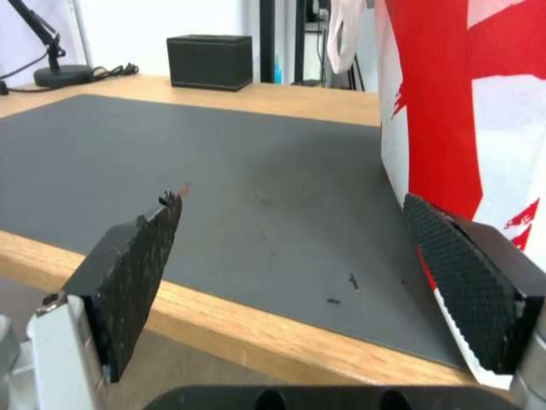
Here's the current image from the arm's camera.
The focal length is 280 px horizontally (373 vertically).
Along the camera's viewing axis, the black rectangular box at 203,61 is 71.8 centimeters out.
